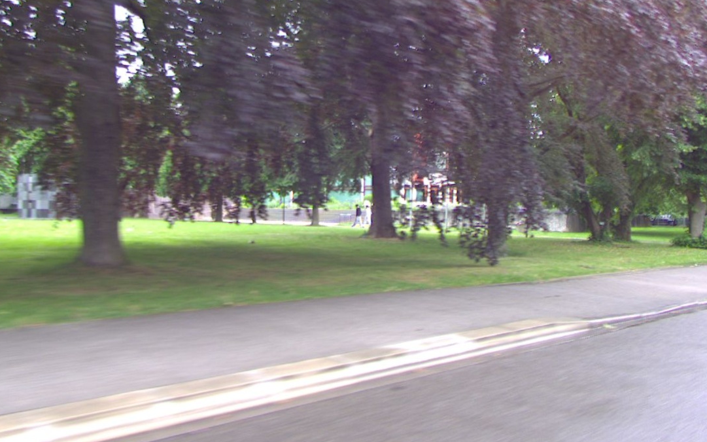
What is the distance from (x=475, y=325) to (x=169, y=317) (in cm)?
379

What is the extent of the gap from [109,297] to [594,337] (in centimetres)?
648

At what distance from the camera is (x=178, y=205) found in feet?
65.5

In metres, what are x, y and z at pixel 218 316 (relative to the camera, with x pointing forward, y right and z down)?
(7.89, -1.68, 1.14)

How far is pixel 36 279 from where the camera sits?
9982mm

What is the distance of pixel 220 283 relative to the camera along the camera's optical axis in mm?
10448

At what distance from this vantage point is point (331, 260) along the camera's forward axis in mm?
15657

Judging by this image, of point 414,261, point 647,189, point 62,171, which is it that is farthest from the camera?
point 647,189

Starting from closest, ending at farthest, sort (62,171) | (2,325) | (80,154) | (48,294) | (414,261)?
1. (2,325)
2. (48,294)
3. (80,154)
4. (62,171)
5. (414,261)

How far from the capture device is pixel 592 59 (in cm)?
1127

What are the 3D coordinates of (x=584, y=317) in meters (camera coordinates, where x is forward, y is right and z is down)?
(9.80, 3.28, 1.33)

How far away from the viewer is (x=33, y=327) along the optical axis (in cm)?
662

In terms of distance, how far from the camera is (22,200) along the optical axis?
121ft

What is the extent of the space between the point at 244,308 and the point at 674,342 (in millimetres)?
5417

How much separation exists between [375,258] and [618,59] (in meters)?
7.84

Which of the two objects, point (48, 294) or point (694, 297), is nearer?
point (48, 294)

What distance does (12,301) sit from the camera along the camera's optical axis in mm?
8252

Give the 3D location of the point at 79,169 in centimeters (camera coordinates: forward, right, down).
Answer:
(1134, -499, -89)

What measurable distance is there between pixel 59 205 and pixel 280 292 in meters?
10.9

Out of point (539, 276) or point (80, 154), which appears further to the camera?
point (539, 276)

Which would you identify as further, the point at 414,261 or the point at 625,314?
the point at 414,261

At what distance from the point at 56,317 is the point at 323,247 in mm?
13786

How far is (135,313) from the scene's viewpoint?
7737 mm
